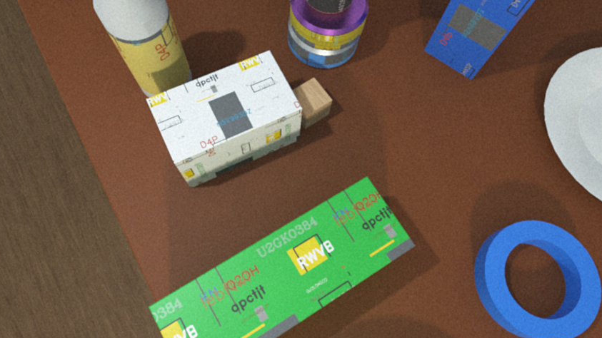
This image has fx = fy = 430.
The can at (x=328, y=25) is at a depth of 45 centimeters.
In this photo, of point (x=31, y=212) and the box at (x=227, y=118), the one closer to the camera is the box at (x=227, y=118).
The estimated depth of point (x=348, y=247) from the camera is 37 centimeters.
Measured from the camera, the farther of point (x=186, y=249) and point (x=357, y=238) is point (x=186, y=249).
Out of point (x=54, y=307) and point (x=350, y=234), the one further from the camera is point (x=54, y=307).
